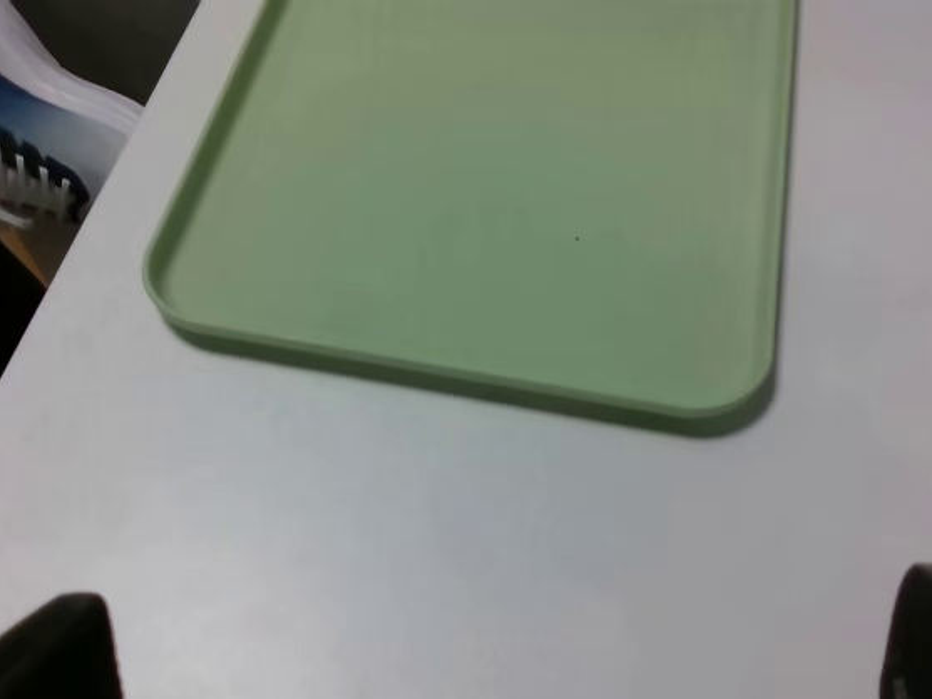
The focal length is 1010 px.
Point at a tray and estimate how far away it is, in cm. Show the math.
Location: (504, 199)
Opposite edges: (185, 175), (783, 212)
Size in the image = sqrt((783 - 185)^2 + (212 - 175)^2) = 599 px
Physical size: about 26.1 cm
Distance = focal length * physical size / size in the image = 1010 * 26.1 / 599 = 44.0 cm
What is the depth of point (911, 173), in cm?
46.1
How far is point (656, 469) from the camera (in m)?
0.384
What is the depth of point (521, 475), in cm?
38.2
